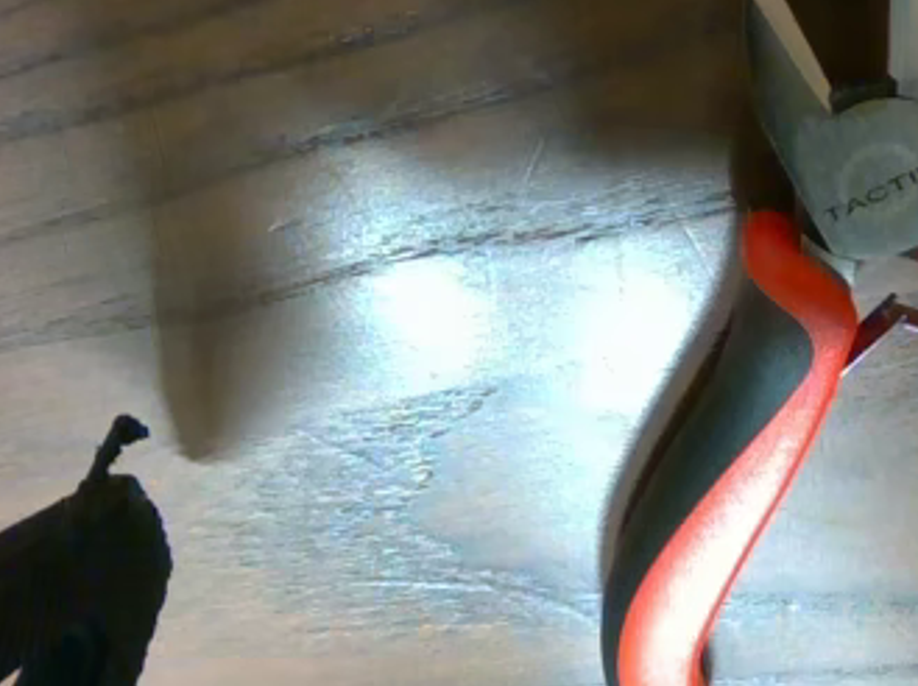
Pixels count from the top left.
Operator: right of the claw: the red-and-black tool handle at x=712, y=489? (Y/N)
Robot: Y
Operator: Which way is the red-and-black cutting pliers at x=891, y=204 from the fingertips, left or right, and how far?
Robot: right 1.0 in
